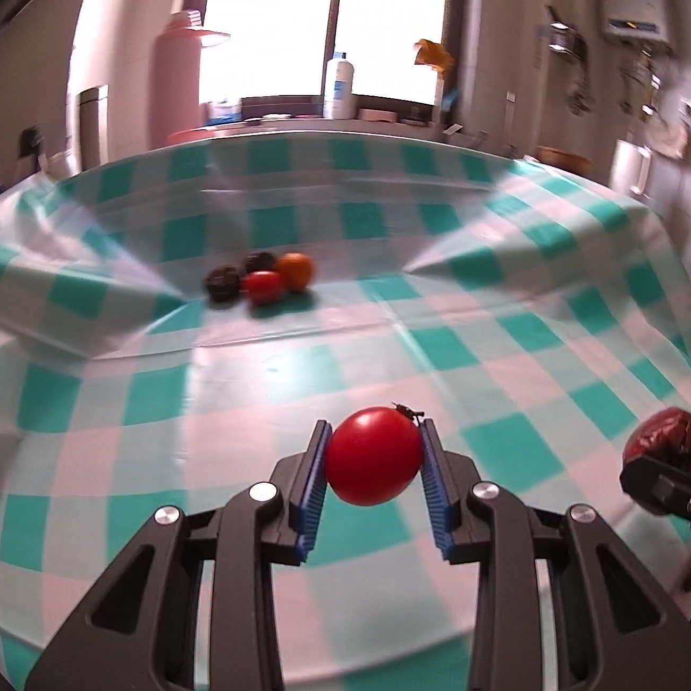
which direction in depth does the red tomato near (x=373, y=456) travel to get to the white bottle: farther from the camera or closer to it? farther
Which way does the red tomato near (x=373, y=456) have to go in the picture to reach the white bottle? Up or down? up
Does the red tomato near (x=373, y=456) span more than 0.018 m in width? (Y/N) Y
